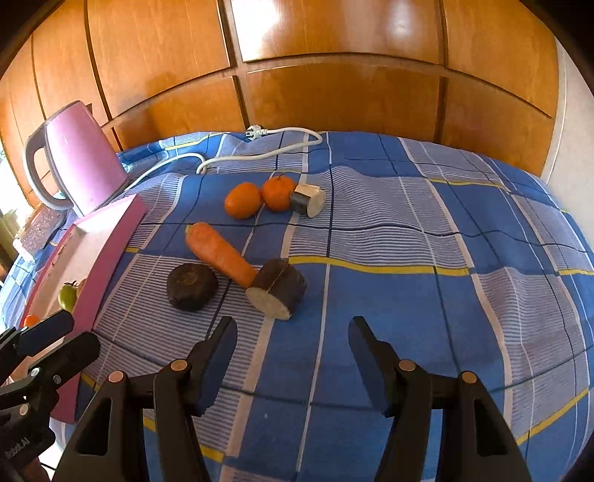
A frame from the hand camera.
Can you estimate how far the spot at pixel (123,112) is from the spot at pixel (336,126)?
A) 511 mm
B) 305 mm
Answer:
A
Can you estimate how far the spot at pixel (393,162) is from the spot at pixel (131,382)?
A) 355 mm
B) 239 mm
C) 161 mm
Answer:
A
Can you estimate how far the spot at pixel (332,402) is from the spot at pixel (185,207)?
A) 426 mm
B) 268 mm
C) 169 mm
D) 106 mm
Answer:
B
the depth at the spot at pixel (332,402)?
A) 414 mm
B) 109 mm
C) 213 mm
Answer:
B
Of the spot at pixel (336,126) and the spot at pixel (131,382), is the latter farther from the camera?
A) No
B) Yes
Answer:
A
Is the gap between the camera and the spot at pixel (277,289) smaller than 80 mm?
A) Yes
B) No
Answer:
B
How far does the camera sit from the spot at pixel (185,207)?
A) 267 mm
B) 435 mm
Answer:
A
Determine whether the spot at pixel (123,112) or the spot at pixel (393,162) is closer to the camera.
A) the spot at pixel (393,162)
B) the spot at pixel (123,112)
Answer:
A
